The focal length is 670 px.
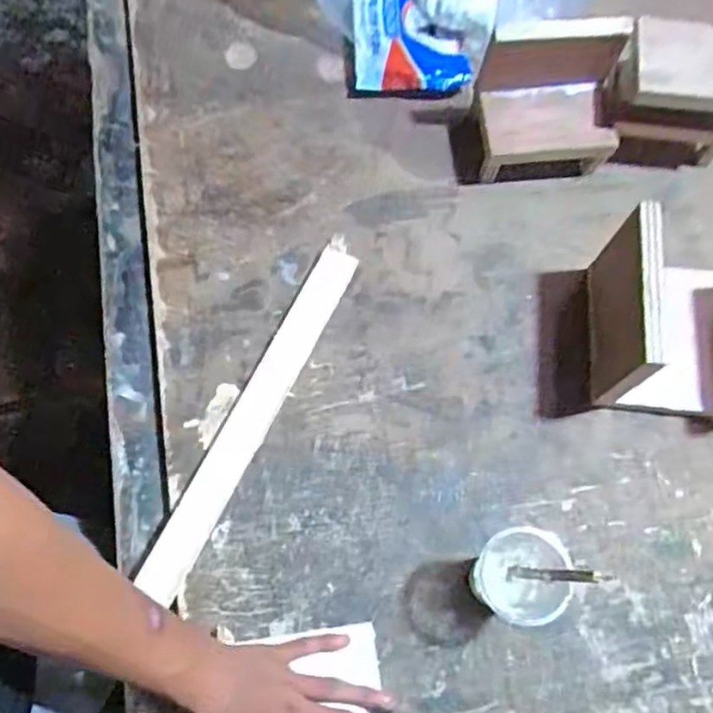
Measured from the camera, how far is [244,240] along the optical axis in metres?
0.69

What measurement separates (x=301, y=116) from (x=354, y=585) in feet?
1.61

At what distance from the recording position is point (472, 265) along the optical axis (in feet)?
2.23

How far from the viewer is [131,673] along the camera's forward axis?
0.38 meters

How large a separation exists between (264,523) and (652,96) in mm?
527

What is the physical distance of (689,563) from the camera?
60.1cm

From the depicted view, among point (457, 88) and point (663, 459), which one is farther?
point (457, 88)

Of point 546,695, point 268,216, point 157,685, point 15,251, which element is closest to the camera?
point 157,685

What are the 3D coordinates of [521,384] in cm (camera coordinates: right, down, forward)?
(15.6, 2.8, 64.7)

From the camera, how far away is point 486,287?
678mm

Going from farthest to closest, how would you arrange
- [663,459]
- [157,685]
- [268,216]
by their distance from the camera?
1. [268,216]
2. [663,459]
3. [157,685]

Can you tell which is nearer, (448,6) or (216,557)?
(216,557)

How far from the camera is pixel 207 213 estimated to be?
2.285ft

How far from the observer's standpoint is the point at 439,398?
25.23 inches

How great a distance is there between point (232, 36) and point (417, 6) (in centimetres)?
20.7

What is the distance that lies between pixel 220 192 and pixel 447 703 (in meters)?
0.53

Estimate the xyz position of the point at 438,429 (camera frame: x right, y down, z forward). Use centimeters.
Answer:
(7.6, 6.9, 62.8)

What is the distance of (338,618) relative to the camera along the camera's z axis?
570 millimetres

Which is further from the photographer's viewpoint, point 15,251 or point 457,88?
point 15,251

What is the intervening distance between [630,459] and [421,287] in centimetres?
25.4

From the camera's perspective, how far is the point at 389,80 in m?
0.73

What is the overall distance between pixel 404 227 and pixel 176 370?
271 mm

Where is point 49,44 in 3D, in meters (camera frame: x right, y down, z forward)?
(-0.785, -0.793, 1.745)
